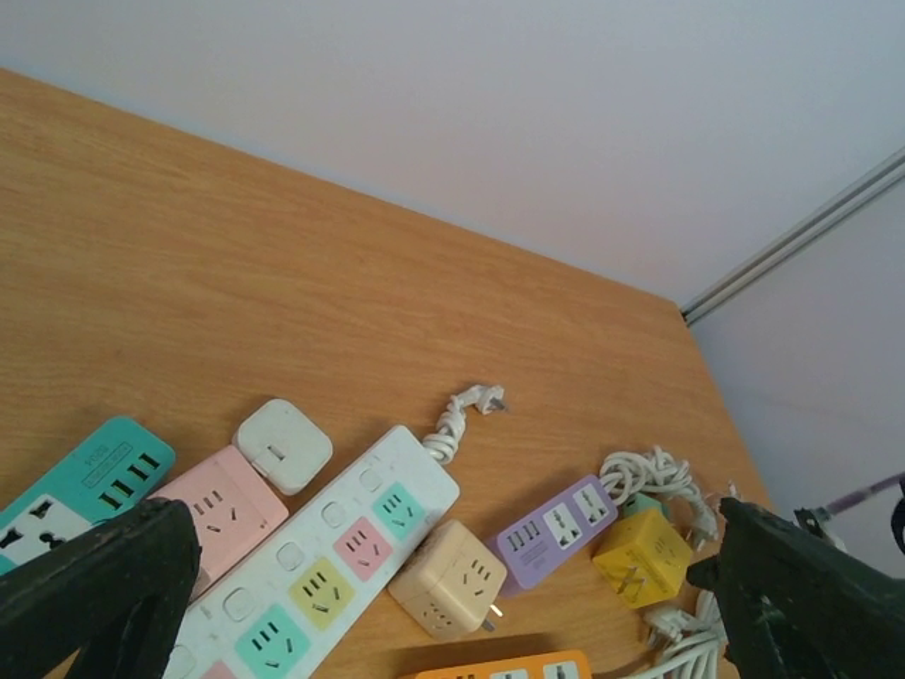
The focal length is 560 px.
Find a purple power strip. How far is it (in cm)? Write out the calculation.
Position in the image: (535, 545)
Endpoints: (533, 512), (564, 559)
Apparent size = √((564 − 533)² + (559 − 512)²) = 56 px
Real size ≈ 4.7 cm
Distance = focal length × real size ÷ apparent size = 560 × 4.7 ÷ 56 = 47.0 cm
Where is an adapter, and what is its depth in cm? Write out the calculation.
Position in the image: (447, 586)
Endpoints: (417, 550), (488, 621)
Apparent size = √((488 − 417)² + (621 − 550)²) = 100 px
Real size ≈ 6.8 cm
Distance = focal length × real size ÷ apparent size = 560 × 6.8 ÷ 100 = 38.1 cm
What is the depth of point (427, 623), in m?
0.395
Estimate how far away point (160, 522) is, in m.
0.084
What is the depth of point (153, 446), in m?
0.349
